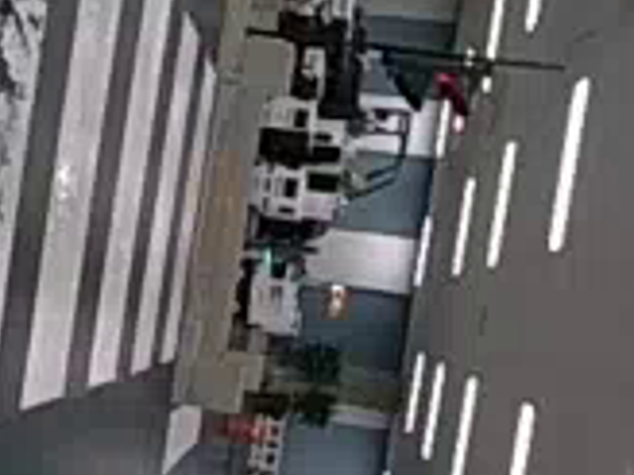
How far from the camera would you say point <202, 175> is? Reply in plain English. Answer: Seen from the camera, point <202, 175> lies at a depth of 6.57 m.
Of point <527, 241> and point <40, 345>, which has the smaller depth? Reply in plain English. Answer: Between point <527, 241> and point <40, 345>, the one more in the foreground is point <40, 345>.
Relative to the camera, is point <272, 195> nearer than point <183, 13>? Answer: No
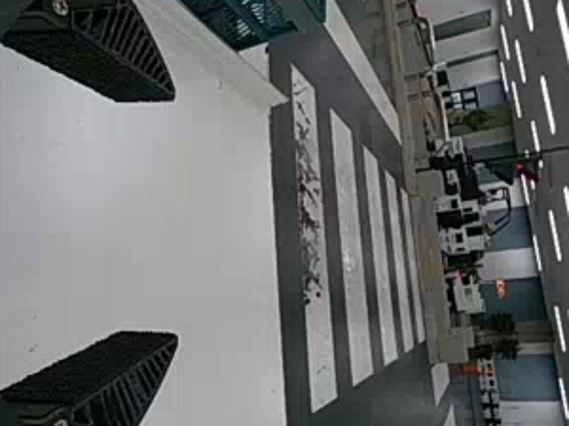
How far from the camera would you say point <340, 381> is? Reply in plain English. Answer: Seen from the camera, point <340, 381> lies at a depth of 2.82 m.
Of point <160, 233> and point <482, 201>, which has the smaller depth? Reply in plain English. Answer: Between point <160, 233> and point <482, 201>, the one more in the foreground is point <160, 233>.
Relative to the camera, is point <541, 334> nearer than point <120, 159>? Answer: No
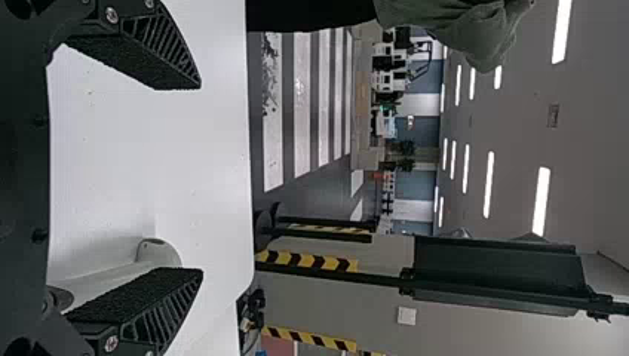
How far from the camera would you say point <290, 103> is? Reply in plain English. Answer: Seen from the camera, point <290, 103> lies at a depth of 3.13 m.
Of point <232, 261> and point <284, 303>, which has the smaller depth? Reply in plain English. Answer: Between point <232, 261> and point <284, 303>, the one more in the foreground is point <232, 261>.
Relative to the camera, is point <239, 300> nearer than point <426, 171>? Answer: Yes
